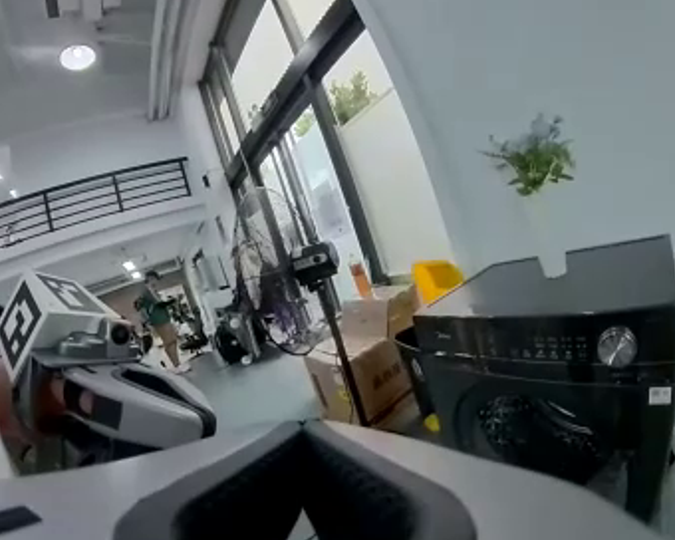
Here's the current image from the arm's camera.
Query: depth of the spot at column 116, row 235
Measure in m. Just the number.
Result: 4.010
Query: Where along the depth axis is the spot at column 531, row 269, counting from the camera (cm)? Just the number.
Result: 76.3
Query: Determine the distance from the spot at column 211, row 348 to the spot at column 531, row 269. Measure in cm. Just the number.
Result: 473.3
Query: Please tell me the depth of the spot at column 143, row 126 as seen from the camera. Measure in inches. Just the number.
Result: 166.3
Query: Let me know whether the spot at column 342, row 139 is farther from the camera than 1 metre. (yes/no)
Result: Yes
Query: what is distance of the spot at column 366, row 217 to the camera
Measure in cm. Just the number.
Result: 246.6
